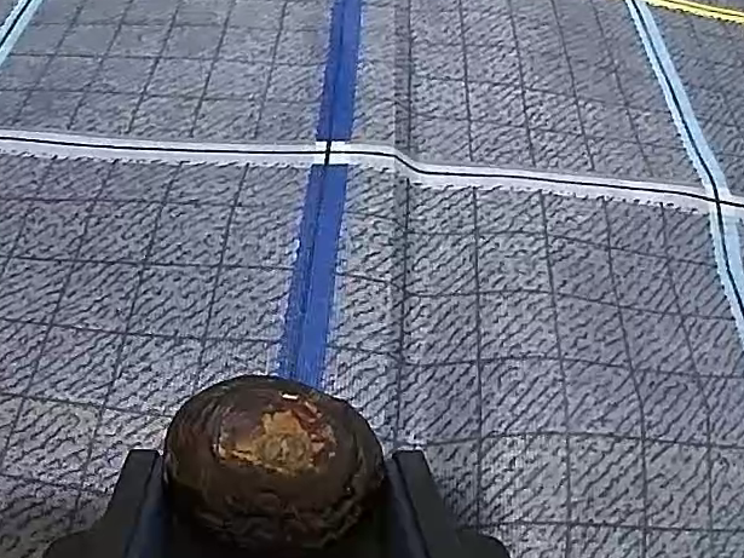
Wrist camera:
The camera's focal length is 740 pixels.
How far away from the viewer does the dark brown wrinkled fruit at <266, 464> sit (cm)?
The dark brown wrinkled fruit at <266, 464> has a depth from the camera of 10.6cm.
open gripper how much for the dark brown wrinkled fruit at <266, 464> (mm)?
Width-wise, the dark brown wrinkled fruit at <266, 464> comes in at 33mm.
